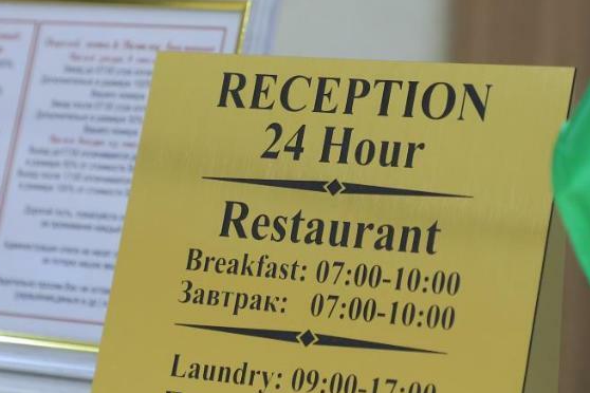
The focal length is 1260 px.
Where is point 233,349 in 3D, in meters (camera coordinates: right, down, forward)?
(-0.04, 0.10, 0.82)

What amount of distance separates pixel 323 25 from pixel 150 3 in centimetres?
119

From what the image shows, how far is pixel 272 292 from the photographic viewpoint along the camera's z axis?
32.1 inches

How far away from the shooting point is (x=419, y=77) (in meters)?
0.82

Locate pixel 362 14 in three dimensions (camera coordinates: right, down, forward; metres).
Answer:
(0.12, -0.33, 2.26)

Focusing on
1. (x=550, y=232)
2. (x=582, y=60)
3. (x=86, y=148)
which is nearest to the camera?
(x=550, y=232)

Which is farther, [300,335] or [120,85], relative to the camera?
[120,85]

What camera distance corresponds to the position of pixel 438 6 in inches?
89.3

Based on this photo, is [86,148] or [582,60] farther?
[582,60]

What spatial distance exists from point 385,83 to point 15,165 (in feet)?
1.31

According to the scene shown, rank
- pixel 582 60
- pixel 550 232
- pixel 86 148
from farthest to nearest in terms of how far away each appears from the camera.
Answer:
pixel 582 60
pixel 86 148
pixel 550 232

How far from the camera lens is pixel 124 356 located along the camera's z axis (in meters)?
0.84

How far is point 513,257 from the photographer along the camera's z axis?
75cm

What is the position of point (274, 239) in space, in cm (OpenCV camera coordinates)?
(-1, 3, 82)

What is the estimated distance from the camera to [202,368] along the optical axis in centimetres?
82

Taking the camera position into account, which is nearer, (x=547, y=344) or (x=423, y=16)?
(x=547, y=344)

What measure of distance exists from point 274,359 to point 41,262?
0.32 m

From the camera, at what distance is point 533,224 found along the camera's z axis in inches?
29.5

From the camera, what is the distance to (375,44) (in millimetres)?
2267

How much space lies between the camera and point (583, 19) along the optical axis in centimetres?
208

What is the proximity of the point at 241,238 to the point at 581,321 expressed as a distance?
53.7 inches

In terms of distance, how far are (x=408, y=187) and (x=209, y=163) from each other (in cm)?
14

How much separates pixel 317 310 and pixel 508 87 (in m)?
0.18
